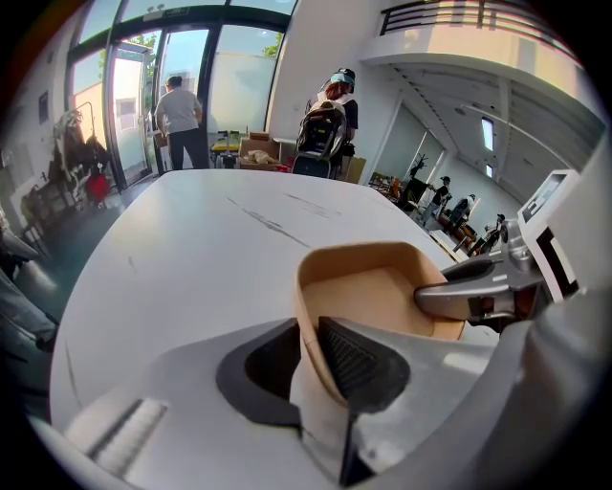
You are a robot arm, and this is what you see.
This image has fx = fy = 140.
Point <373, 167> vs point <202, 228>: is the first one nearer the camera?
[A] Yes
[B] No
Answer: B
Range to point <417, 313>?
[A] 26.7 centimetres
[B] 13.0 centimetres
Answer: B
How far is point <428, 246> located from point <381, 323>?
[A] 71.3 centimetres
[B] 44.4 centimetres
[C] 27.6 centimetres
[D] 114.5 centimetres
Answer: C
